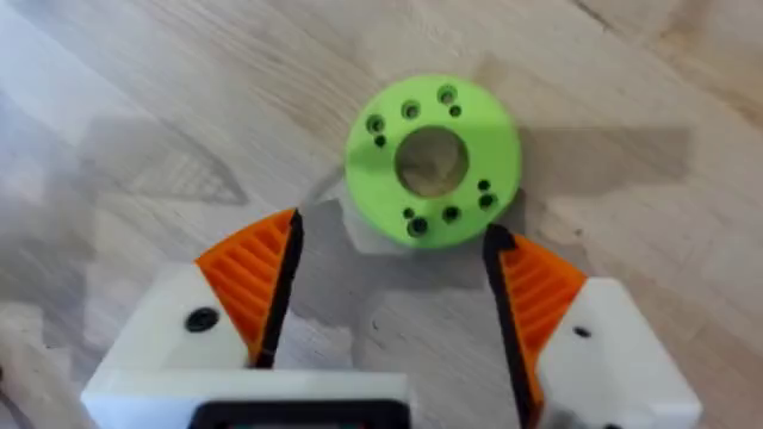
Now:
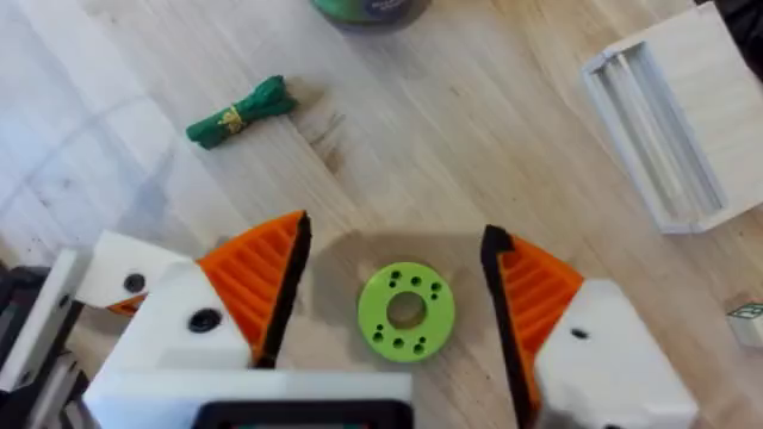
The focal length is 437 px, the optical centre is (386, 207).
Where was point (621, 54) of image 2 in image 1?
out of view
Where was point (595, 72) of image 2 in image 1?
out of view
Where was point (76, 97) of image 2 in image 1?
out of view
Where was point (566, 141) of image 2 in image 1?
out of view
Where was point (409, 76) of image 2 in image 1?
out of view
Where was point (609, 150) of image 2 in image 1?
out of view
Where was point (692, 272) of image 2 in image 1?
out of view
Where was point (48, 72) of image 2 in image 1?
out of view
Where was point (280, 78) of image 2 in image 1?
out of view
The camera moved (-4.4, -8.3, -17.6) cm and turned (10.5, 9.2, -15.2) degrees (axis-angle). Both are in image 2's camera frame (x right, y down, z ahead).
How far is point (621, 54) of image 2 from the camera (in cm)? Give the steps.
Match in image 1: out of view, so can't triangulate
Estimated depth ≈ 39.4 cm
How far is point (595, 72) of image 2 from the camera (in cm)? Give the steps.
Match in image 1: out of view, so can't triangulate
Estimated depth ≈ 42.8 cm
